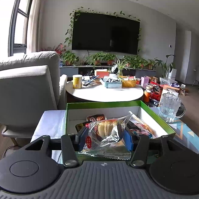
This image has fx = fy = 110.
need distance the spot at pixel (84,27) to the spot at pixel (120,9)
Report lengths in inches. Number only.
39.4
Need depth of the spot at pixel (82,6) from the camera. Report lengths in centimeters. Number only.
191.4
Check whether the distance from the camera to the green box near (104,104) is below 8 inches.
no
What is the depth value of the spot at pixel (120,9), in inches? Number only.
82.3
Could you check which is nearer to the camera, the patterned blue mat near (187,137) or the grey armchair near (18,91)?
patterned blue mat
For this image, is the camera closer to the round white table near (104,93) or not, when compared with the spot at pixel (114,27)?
yes
